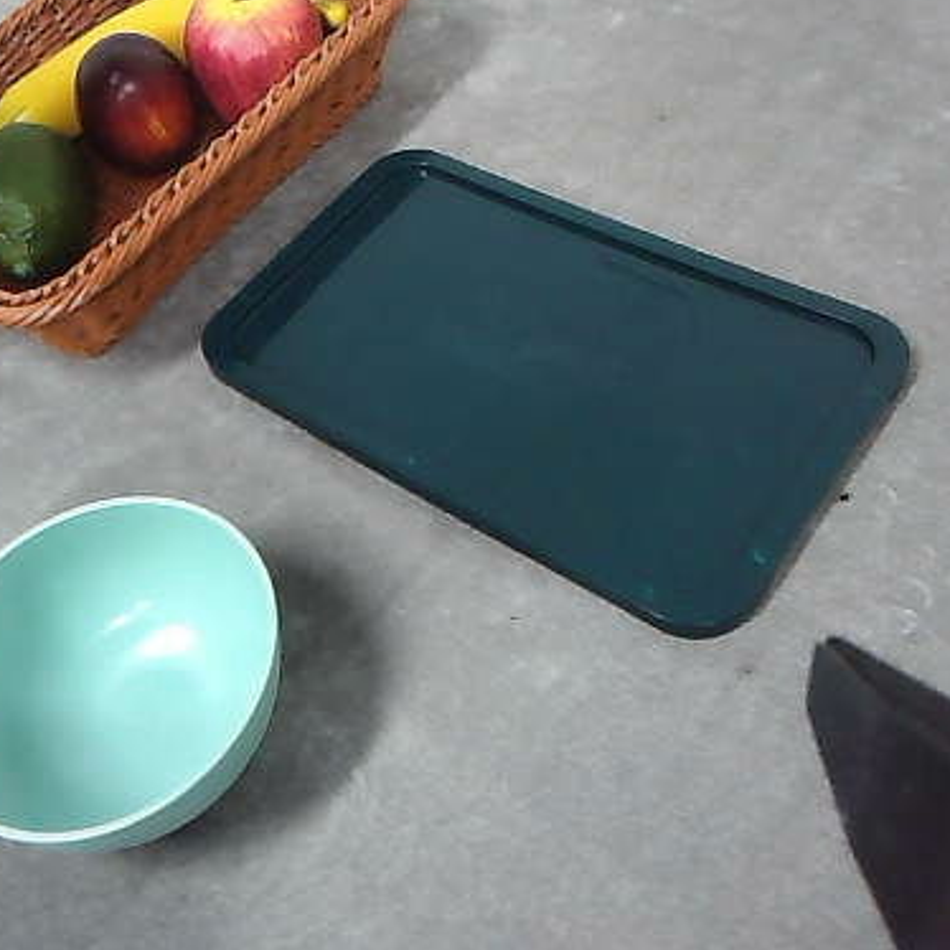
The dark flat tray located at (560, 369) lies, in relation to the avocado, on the right side of it in the image.
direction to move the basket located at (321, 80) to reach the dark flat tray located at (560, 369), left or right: right
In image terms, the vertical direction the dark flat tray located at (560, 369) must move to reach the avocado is up.
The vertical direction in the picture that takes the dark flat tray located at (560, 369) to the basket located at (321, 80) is up.
